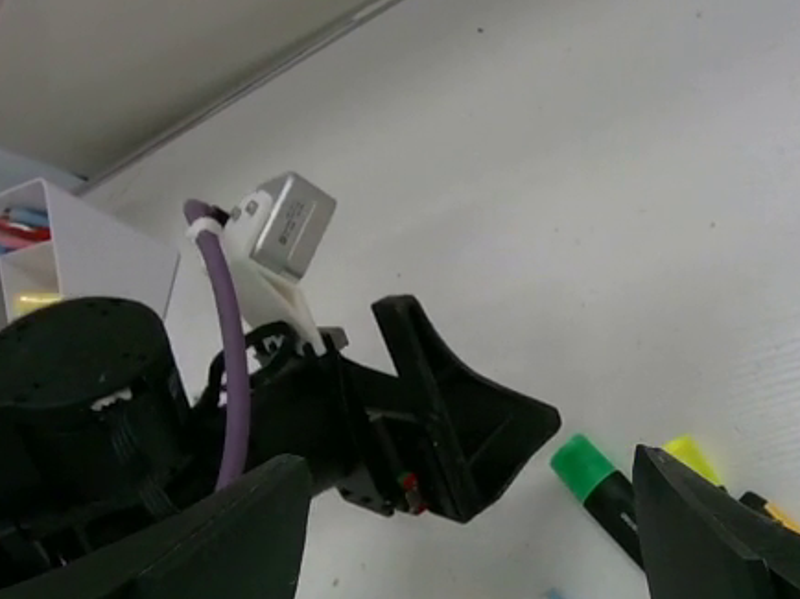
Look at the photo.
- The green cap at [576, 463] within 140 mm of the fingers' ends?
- No
